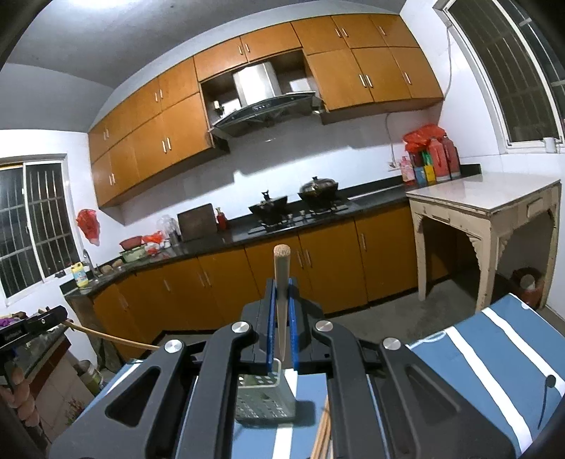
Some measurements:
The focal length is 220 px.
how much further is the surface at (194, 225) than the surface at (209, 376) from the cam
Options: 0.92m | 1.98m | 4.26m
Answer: 1.98m
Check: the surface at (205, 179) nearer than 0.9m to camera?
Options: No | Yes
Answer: No
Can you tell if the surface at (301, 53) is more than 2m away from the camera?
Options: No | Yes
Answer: No
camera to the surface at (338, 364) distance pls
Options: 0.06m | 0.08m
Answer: 0.06m
